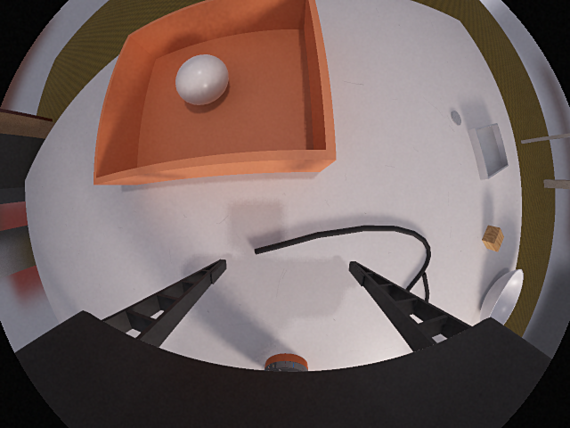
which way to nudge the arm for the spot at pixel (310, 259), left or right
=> right
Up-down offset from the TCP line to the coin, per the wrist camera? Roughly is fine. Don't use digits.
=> up: eighteen centimetres
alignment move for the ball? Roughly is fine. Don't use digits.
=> left: eight centimetres; up: seventeen centimetres
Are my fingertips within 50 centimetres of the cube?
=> yes
